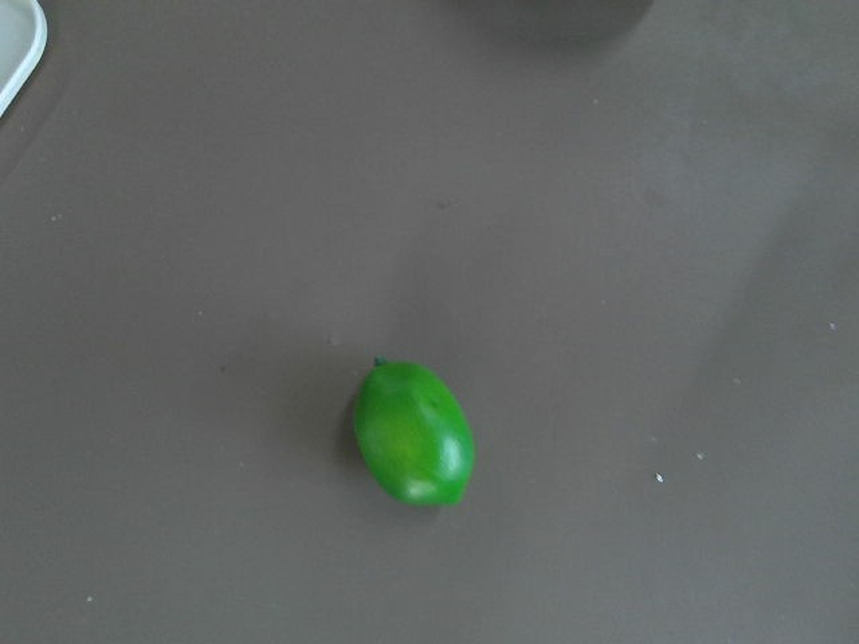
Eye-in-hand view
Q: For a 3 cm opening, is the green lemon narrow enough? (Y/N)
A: N
